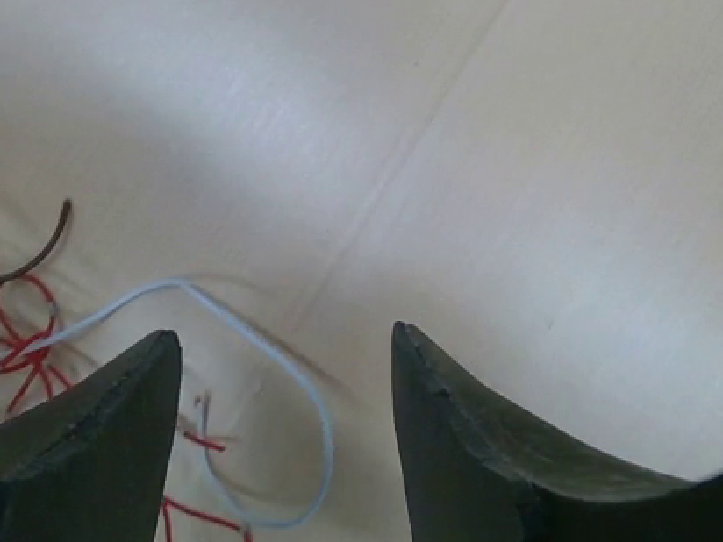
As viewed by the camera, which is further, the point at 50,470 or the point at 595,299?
the point at 595,299

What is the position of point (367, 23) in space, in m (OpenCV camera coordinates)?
(0.002, -0.068, 0.188)

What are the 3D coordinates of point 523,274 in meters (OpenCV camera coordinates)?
(0.043, 0.001, 0.188)

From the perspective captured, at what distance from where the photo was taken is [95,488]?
8.5cm

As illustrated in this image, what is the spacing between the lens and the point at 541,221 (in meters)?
0.188

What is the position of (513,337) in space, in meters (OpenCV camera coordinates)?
(0.040, 0.018, 0.188)

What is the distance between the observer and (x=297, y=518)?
0.190m

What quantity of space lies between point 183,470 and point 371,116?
11.1 centimetres

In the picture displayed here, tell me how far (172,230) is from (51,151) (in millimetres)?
43

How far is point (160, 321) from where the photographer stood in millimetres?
191

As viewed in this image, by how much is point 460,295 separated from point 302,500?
0.071m

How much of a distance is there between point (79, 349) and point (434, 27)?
13.3 centimetres

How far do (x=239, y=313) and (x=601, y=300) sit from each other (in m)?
0.097

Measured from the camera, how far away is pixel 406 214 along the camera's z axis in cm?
18.9

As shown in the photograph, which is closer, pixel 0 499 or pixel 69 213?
pixel 0 499

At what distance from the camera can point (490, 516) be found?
0.068m

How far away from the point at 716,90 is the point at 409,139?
0.081 m

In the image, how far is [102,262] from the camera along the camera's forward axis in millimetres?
191

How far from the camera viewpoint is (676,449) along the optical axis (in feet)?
0.614

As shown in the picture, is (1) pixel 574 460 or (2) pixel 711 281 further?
(2) pixel 711 281

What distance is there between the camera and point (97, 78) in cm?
19.1
